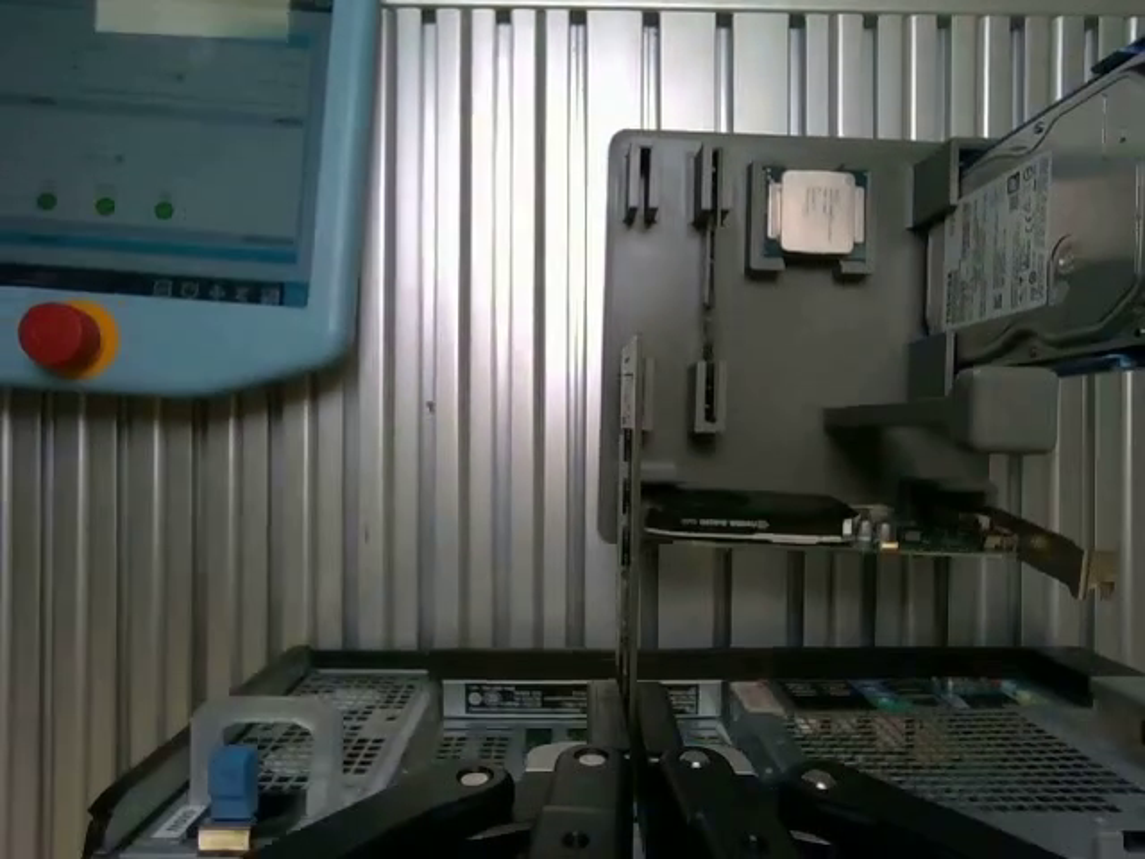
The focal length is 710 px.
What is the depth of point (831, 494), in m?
0.37
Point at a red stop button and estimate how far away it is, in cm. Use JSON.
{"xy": [58, 331], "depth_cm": 31.4}
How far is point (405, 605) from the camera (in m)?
0.37
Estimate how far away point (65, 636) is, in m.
0.37
